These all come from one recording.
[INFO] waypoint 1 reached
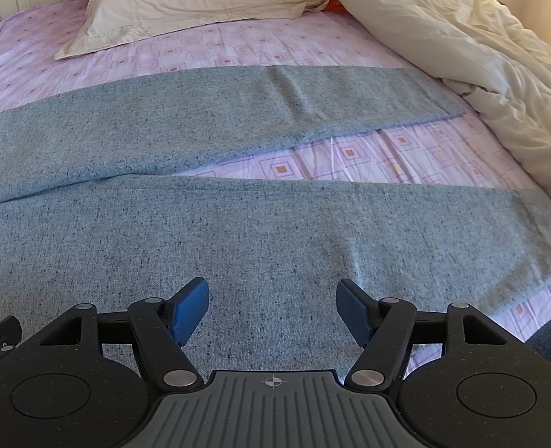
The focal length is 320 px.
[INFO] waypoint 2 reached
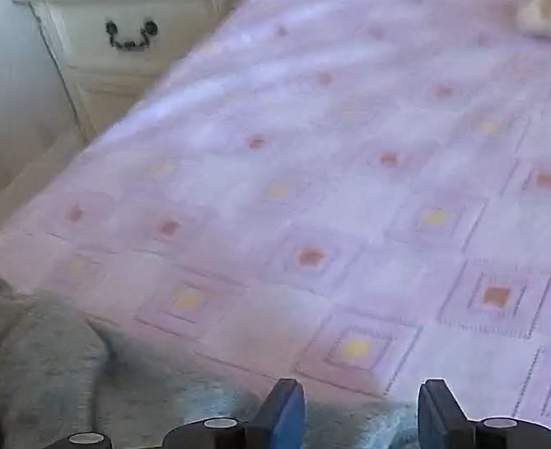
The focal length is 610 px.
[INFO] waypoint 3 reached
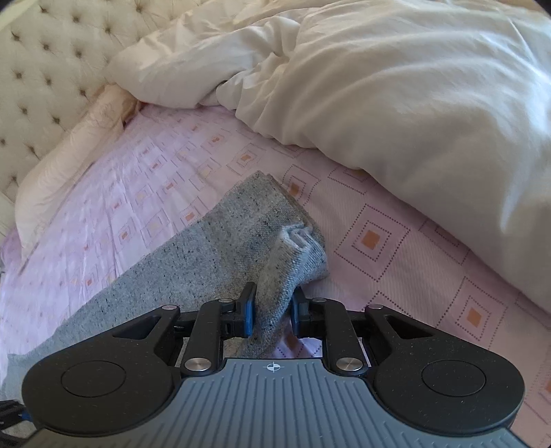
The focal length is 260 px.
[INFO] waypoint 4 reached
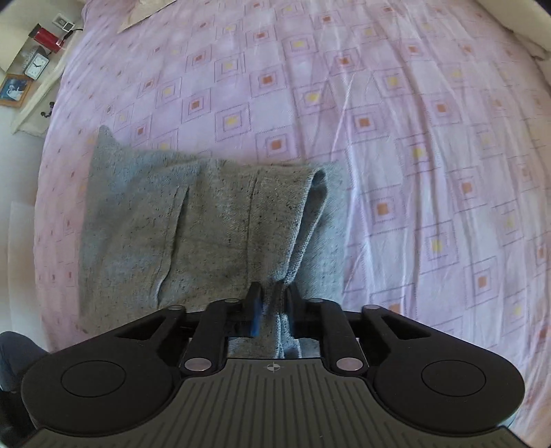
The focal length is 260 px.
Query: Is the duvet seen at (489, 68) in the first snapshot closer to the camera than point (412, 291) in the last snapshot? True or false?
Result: false
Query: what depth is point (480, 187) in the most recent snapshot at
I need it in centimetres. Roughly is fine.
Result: 18
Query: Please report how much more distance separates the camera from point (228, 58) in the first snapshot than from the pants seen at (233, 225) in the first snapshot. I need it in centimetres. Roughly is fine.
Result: 18
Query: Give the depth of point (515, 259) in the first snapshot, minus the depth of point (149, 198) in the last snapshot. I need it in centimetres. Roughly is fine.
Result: 6
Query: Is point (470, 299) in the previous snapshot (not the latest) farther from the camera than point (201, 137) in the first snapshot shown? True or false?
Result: false
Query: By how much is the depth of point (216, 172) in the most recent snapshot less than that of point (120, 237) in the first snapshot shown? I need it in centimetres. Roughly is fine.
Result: 6
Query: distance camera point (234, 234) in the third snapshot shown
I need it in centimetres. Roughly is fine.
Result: 19
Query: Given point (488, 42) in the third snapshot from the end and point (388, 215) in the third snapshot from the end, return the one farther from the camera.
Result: point (488, 42) in the third snapshot from the end
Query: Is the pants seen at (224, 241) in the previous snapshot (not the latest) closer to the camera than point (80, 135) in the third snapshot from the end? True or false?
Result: true
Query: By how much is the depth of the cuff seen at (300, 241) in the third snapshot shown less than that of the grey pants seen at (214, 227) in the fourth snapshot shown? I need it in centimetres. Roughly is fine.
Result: 3
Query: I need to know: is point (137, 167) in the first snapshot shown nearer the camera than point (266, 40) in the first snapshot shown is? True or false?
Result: true
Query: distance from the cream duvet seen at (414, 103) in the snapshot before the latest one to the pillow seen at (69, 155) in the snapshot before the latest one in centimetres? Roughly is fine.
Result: 79
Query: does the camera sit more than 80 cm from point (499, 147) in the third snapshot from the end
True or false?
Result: false
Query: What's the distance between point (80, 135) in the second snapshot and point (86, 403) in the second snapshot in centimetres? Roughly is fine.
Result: 101
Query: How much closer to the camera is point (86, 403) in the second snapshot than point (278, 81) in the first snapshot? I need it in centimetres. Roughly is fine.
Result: 18
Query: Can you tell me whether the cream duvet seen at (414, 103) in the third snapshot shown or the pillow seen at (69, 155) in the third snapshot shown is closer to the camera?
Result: cream duvet
